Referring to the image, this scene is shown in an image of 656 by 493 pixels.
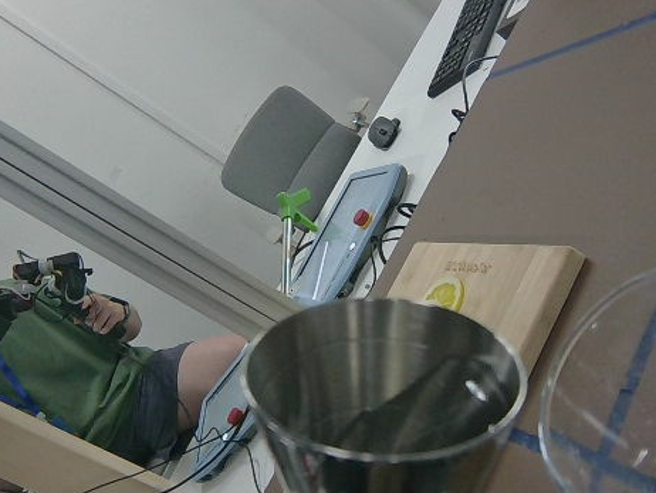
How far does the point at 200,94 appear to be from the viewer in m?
2.593

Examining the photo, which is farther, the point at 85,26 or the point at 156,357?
the point at 85,26

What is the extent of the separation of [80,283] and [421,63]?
851 millimetres

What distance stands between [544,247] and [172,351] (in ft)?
4.074

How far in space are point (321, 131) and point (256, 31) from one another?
635mm

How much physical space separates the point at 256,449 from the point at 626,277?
29.94 inches

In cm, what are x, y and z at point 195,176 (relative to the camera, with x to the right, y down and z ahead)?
(-52.2, -27.4, 258.5)

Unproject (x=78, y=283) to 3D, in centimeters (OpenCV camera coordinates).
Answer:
(-47.9, 7.1, 127.0)

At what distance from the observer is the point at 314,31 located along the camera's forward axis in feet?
9.063

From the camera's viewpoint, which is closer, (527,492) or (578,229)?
(527,492)

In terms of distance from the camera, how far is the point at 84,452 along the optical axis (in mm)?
1238

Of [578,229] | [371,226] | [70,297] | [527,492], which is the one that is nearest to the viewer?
[527,492]

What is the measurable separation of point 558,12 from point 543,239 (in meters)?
0.347

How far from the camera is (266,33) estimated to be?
269.0 cm

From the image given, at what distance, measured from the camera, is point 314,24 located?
2762mm

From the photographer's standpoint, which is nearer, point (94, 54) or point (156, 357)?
point (156, 357)

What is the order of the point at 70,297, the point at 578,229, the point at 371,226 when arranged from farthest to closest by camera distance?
the point at 70,297 > the point at 371,226 > the point at 578,229

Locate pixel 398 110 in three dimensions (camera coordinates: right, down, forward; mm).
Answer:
(150, -292, 1405)

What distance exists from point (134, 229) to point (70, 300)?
2.281 ft

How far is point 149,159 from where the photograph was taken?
252.3 centimetres

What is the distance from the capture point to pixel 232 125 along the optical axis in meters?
2.637

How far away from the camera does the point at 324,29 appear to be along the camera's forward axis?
2.777 m

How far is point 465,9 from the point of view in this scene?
52.63 inches
